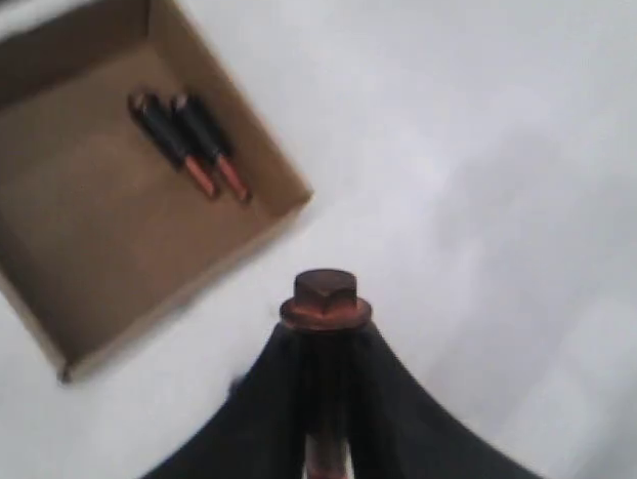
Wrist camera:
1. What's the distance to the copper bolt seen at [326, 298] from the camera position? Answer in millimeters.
Approximately 104 millimeters.
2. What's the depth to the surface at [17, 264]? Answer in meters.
Its depth is about 0.364 meters.
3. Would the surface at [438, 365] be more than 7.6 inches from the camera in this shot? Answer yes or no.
Yes.
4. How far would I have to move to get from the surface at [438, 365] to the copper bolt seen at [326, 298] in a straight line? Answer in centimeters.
It's about 39.4 centimeters.
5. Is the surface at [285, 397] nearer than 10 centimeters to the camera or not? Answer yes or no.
Yes.
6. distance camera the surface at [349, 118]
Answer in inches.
It's about 20.9 inches away.
